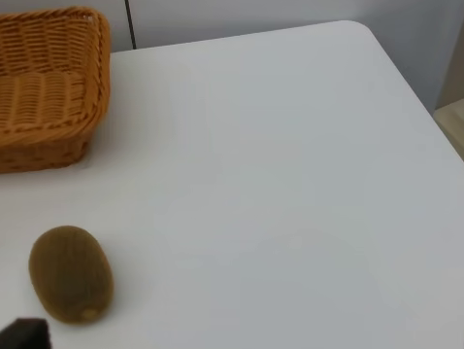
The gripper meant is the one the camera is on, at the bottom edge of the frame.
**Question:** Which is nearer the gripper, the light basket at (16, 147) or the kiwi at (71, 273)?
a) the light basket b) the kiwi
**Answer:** b

